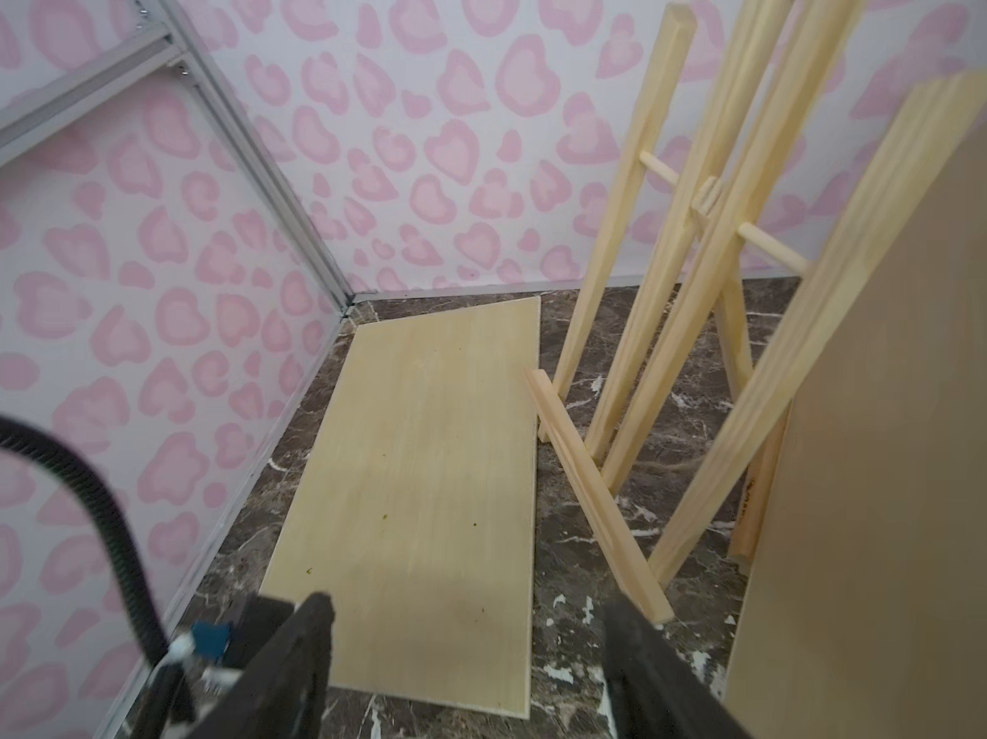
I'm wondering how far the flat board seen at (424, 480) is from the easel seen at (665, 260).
Around 33.1cm.

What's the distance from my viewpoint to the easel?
Around 24.3cm.

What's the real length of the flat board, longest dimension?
Around 45.1cm.

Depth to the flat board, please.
Around 47.6cm.

